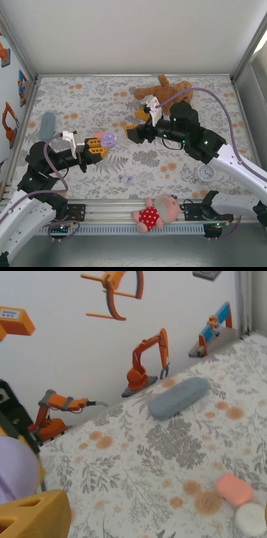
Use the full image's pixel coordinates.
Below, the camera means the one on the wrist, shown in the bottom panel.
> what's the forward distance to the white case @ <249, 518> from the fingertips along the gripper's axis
21.6 centimeters
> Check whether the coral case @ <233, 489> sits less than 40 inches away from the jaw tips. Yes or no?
yes
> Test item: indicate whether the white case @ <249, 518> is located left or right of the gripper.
right
